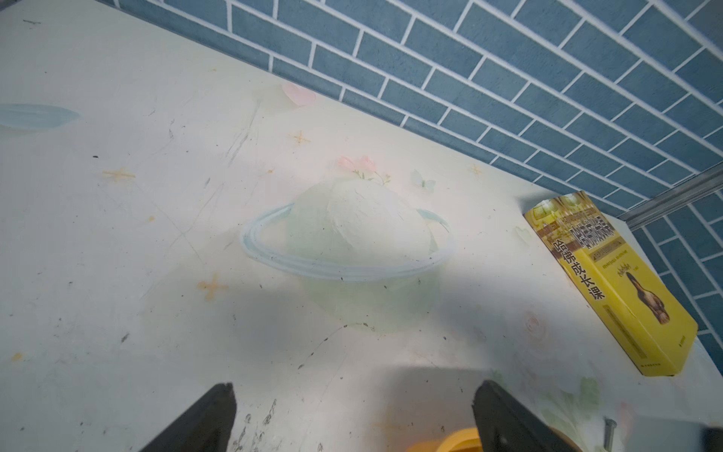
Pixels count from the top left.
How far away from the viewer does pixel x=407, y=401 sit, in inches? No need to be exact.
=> approx. 9 inches
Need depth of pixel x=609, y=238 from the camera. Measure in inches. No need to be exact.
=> approx. 18 inches
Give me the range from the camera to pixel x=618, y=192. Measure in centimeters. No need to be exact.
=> approx. 59 centimeters
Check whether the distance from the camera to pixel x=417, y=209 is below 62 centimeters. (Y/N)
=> Y
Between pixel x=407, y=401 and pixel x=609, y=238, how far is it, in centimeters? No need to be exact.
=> approx. 49 centimeters
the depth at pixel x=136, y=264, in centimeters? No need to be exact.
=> approx. 21 centimeters
